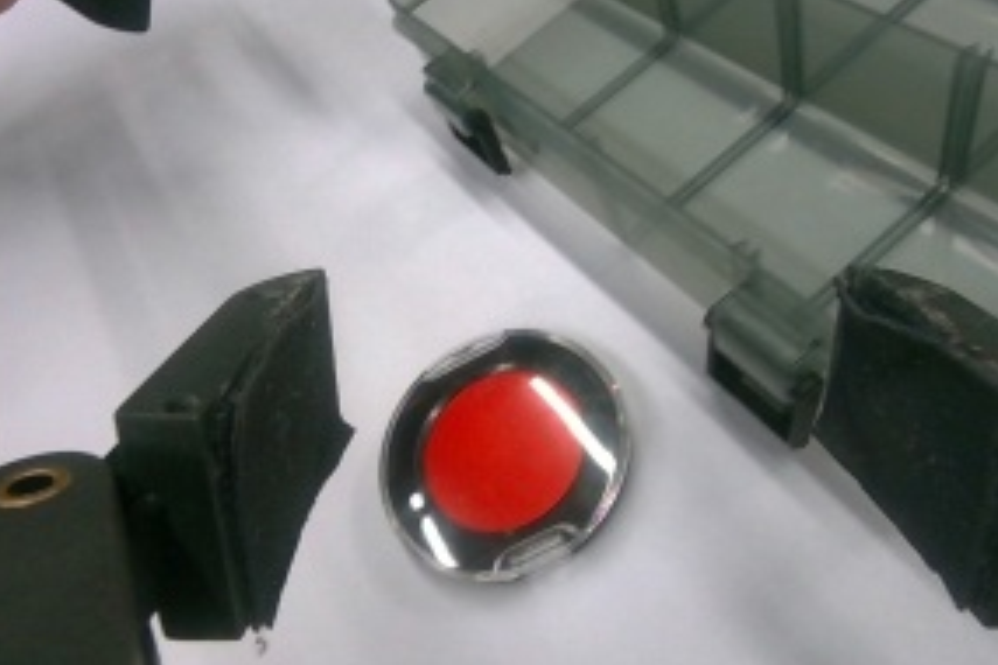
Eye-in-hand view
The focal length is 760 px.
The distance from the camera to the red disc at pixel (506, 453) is 17.8 centimeters.
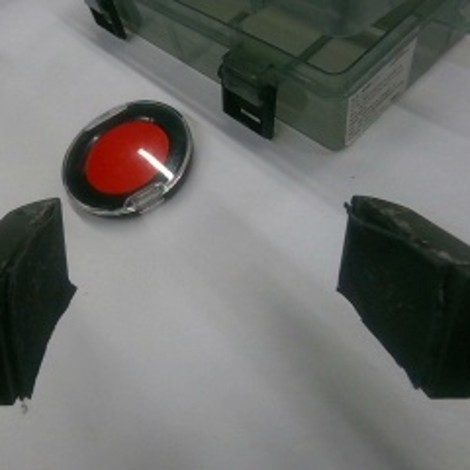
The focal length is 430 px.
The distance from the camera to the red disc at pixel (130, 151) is 19.2 centimeters.
